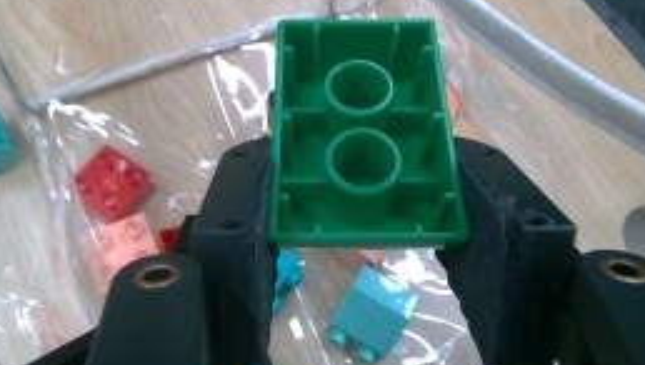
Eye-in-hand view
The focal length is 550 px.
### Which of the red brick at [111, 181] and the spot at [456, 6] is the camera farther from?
the red brick at [111, 181]

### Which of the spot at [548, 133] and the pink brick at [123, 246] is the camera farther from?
the spot at [548, 133]

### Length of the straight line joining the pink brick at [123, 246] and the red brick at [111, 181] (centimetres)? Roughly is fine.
4 cm

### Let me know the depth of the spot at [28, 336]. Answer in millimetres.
261 mm

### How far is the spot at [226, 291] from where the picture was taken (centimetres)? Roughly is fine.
7 cm

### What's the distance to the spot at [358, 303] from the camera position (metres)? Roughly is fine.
0.26 m

